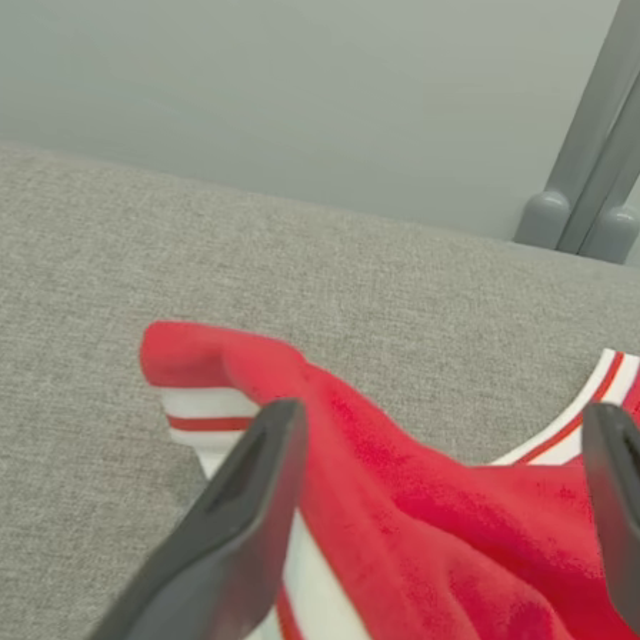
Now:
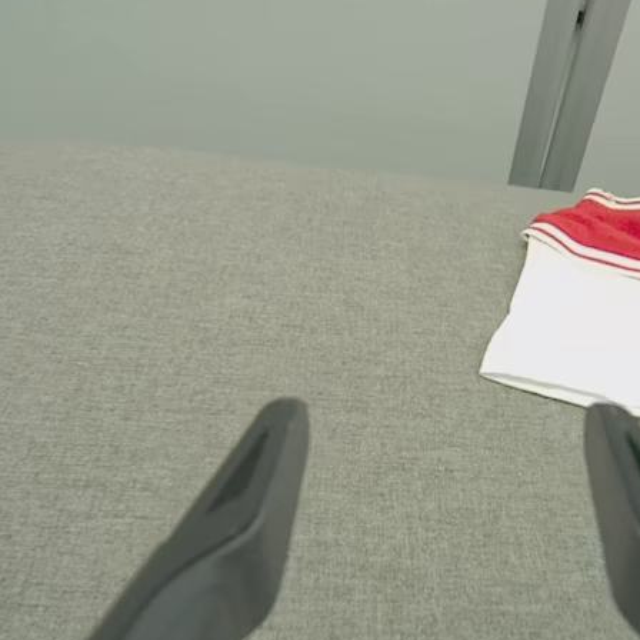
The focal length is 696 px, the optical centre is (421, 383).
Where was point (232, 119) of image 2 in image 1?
[207, 67]
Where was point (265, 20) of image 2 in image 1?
out of view
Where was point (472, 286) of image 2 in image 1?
hidden
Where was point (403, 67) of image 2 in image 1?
[436, 28]
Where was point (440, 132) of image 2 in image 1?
[474, 115]
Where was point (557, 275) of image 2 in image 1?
out of view
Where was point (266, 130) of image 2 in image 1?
[250, 87]
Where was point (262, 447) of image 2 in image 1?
on the gripper
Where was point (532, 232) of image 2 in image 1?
hidden
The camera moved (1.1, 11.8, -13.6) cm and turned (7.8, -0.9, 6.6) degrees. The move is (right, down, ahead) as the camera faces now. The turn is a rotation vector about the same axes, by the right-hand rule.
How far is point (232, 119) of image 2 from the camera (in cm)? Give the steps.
In image 1: (207, 67)
Lens distortion: small
Without the rotation = (207, 67) rotated by (-7.8, 0.9, -6.6) degrees = (201, 200)
Disparity in y = 200 - 119 = 81 px
Pixels from centre = 200 - 383 = -183 px
Depth = (focal length * move down - pixels from centre * move ahead) / disparity = (696 * 11.8 - (-183) * (-13.6)) / 81 = (8212.8 - 2488.8) / 81 = 5724 / 81 = 70.7 cm
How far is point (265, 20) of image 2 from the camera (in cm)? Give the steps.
In image 1: out of view, so can't triangulate
Depth: about 64.9 cm
